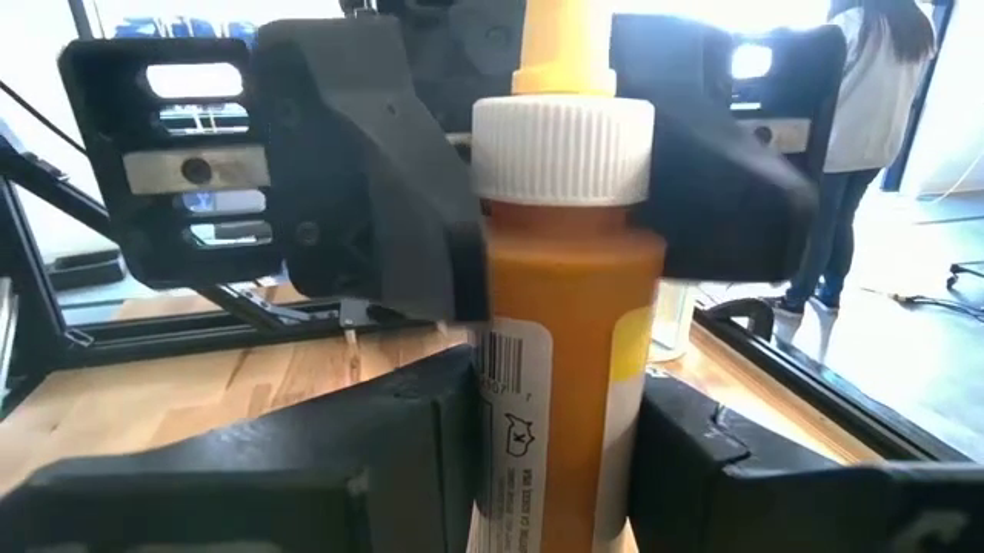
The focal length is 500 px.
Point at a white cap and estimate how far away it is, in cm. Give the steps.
Location: (561, 146)
Edge pixels: (472, 150), (651, 150)
Size in pixels = 651 - 472 = 179 px
True size ~ 2.6 cm
Distance from the camera = focal length * true size / size in pixels = 500 * 2.6 / 179 = 7.3 cm
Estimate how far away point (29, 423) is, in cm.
43.9
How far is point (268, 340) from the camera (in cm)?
56.9
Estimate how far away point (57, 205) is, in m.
0.47
